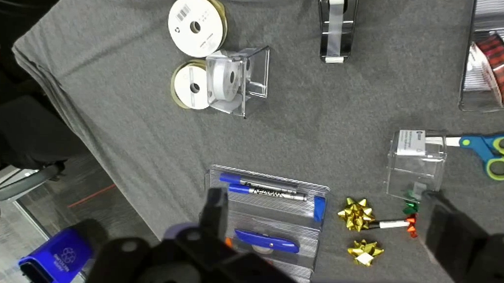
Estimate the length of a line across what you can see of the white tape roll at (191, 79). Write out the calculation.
Real span ≈ 8.3 cm
Opposite edges: (189, 64), (192, 108)
Apparent span = √((192 − 189)² + (108 − 64)²) = 44 px
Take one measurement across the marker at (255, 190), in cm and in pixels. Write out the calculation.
Real span ≈ 16.5 cm
Opposite edges: (228, 187), (306, 197)
Apparent span = √((306 − 228)² + (197 − 187)²) = 79 px
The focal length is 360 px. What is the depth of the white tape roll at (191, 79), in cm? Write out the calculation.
Distance = focal length × real span / apparent span = 360 × 8.3 / 44 = 67.9 cm
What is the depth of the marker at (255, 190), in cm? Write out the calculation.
Distance = focal length × real span / apparent span = 360 × 16.5 / 79 = 75.2 cm
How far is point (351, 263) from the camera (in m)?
0.795
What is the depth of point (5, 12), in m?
0.816
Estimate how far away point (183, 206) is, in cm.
86.0
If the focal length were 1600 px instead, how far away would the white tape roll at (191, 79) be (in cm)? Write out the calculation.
Distance = focal length × real span / apparent span = 1600 × 8.3 / 44 = 301.8 cm
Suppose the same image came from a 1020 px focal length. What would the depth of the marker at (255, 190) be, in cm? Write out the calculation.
Distance = focal length × real span / apparent span = 1020 × 16.5 / 79 = 213.0 cm
